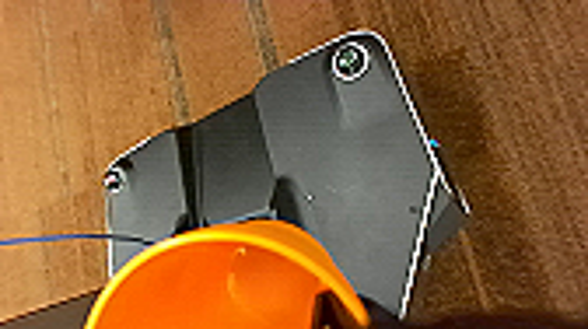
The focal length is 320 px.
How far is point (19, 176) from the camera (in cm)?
128.6
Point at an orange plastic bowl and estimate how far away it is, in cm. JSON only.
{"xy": [232, 274], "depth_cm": 16.6}
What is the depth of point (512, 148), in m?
0.616
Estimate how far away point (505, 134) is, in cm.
62.1
